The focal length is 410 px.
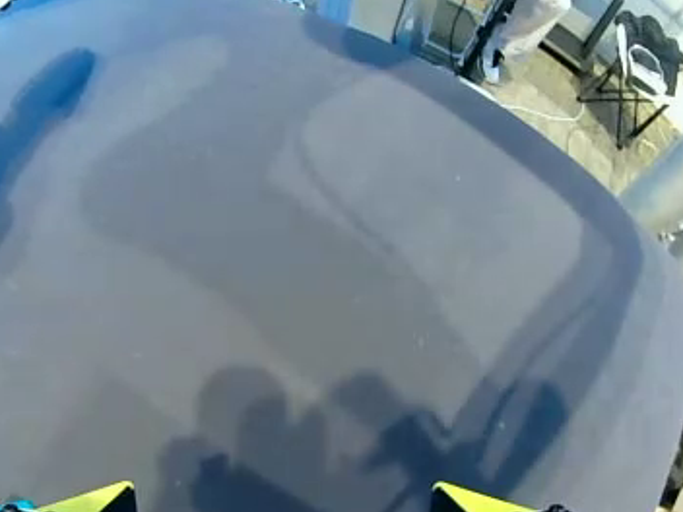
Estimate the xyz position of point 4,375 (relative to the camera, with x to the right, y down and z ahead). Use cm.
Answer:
(-29.2, 9.1, 25.8)

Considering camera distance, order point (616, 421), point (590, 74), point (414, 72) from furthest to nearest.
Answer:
1. point (590, 74)
2. point (414, 72)
3. point (616, 421)

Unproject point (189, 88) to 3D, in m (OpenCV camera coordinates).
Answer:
(-0.159, -0.193, 0.407)

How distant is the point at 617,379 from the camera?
364mm

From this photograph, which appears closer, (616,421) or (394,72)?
(616,421)

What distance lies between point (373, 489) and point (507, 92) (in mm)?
1859

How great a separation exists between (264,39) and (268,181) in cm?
22.1

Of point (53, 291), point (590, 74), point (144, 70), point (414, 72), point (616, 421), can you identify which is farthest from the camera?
point (590, 74)

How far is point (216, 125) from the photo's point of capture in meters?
0.39

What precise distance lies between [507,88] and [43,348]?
6.455ft

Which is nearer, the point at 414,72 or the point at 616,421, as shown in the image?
the point at 616,421

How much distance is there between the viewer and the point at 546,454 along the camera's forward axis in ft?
1.04

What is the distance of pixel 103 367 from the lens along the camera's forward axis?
28.1 centimetres

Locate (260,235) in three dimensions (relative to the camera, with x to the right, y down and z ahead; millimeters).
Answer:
(-68, -18, 349)

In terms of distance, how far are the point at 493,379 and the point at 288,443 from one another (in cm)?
18.8

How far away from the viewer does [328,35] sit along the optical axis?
0.48 meters

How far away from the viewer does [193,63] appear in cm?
42.5

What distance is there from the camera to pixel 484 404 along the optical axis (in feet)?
1.07

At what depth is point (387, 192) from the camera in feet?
1.28

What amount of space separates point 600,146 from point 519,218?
1.80 m

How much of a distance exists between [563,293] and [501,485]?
0.20m

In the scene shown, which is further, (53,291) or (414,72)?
(414,72)

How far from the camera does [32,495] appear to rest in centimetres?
22.3
